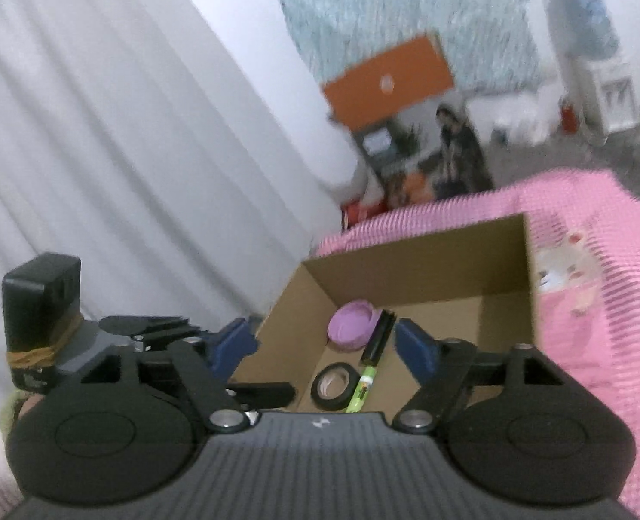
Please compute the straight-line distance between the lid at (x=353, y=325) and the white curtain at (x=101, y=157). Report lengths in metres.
1.138
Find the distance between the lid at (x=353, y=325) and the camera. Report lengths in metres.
0.466
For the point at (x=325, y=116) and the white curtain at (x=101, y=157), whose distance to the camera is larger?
point at (x=325, y=116)
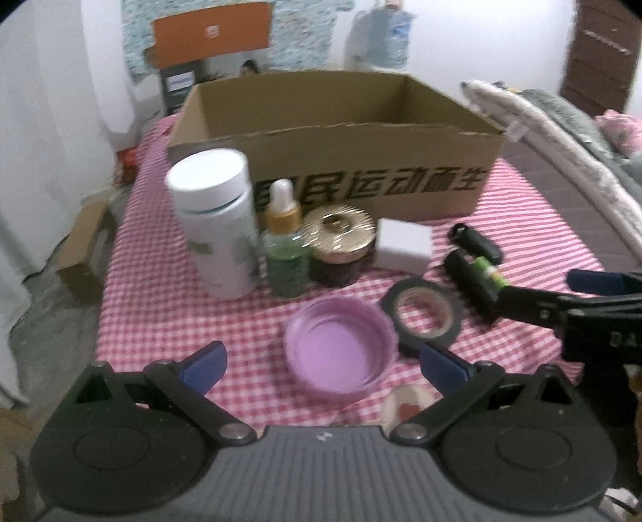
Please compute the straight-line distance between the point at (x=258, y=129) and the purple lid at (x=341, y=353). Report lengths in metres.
0.328
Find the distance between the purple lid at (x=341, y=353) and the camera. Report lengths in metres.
0.201
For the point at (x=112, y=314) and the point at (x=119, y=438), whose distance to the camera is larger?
point at (x=112, y=314)
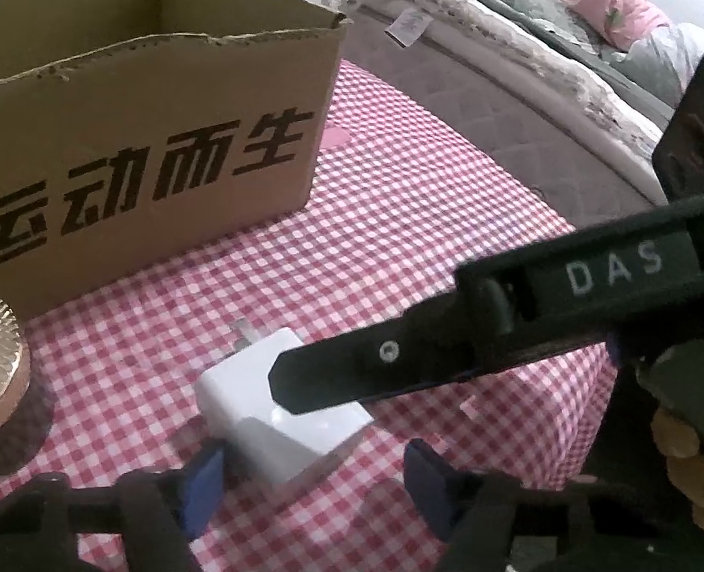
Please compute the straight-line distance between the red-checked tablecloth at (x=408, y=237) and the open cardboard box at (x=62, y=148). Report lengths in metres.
0.186
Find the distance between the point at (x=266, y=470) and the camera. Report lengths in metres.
0.133
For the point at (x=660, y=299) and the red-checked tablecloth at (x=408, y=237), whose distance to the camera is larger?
red-checked tablecloth at (x=408, y=237)
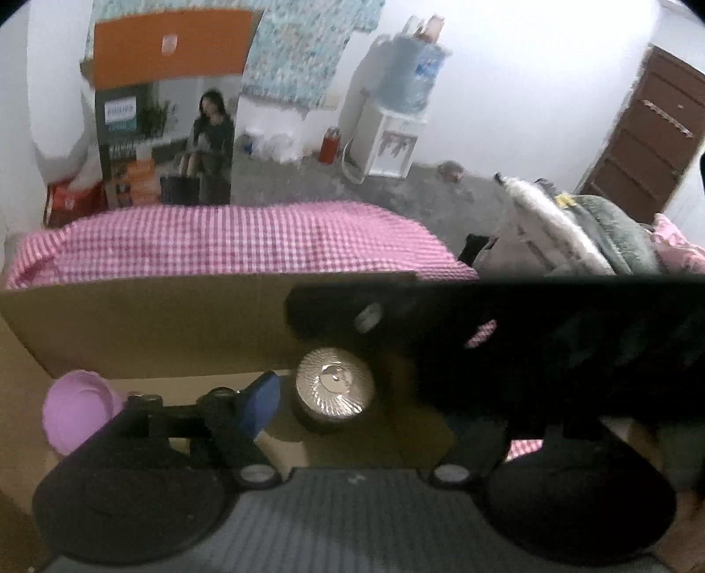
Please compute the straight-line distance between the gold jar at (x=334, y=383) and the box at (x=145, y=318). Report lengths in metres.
0.138
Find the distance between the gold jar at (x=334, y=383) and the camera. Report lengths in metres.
0.228
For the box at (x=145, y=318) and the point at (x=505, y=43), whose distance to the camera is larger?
point at (x=505, y=43)
